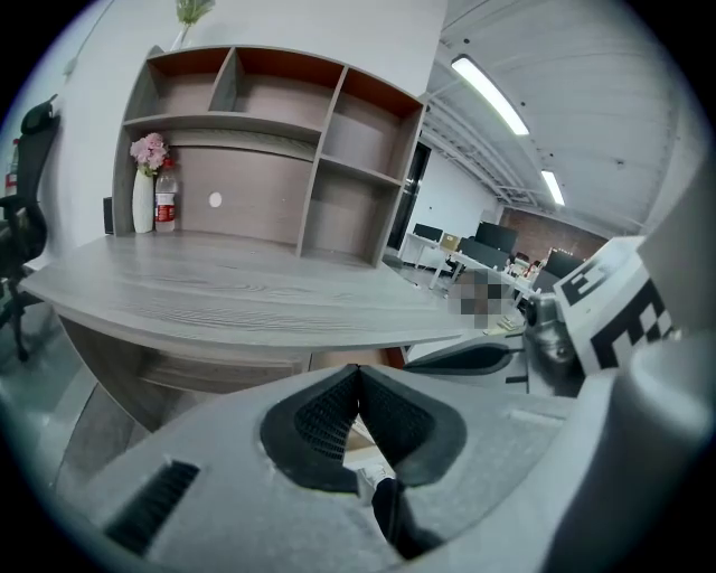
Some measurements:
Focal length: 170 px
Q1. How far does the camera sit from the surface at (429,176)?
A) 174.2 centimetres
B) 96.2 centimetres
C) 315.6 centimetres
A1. C

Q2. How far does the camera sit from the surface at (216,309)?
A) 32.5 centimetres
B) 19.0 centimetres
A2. B

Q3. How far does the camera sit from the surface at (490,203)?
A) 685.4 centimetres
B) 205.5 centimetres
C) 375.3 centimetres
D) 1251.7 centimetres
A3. C

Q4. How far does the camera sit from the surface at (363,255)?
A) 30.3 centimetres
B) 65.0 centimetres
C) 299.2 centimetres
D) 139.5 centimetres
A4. B

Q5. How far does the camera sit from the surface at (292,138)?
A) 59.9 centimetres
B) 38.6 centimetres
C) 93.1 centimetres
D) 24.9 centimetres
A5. B

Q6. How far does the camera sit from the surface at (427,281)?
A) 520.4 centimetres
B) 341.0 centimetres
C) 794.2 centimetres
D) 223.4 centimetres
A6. B

